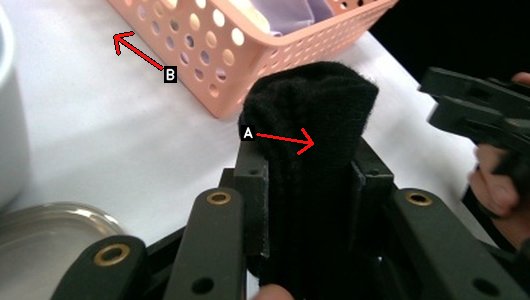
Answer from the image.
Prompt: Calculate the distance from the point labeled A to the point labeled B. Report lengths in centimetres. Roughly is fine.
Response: 19 cm

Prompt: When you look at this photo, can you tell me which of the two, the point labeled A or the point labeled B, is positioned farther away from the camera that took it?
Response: the point labeled B

